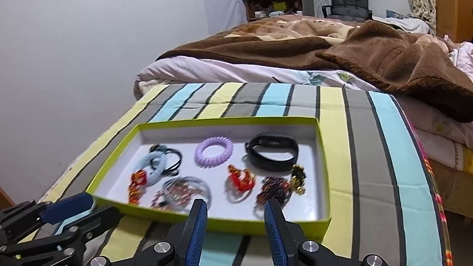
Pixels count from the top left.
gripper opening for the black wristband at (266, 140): 0.066 meters
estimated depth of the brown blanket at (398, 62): 0.418 meters
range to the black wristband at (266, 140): 0.271 meters
